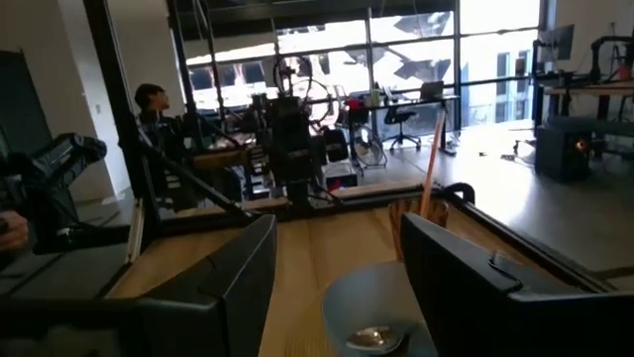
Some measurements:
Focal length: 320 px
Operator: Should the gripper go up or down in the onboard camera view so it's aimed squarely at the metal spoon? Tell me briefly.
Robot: Should be down.
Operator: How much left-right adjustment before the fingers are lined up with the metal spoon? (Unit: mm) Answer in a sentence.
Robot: That's 59 millimetres right.
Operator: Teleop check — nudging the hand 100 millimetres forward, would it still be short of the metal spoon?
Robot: Yes
